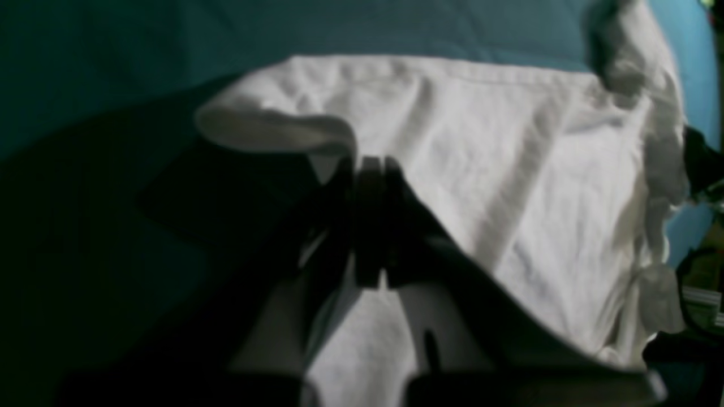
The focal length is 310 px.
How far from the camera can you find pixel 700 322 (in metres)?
0.788

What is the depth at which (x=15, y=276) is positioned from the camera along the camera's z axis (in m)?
0.107

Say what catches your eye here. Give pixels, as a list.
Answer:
- T-shirt [481,170]
- teal cloth [113,56]

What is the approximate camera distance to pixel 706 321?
0.784 metres

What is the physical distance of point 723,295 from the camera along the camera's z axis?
782 millimetres

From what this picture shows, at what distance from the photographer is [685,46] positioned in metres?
0.492
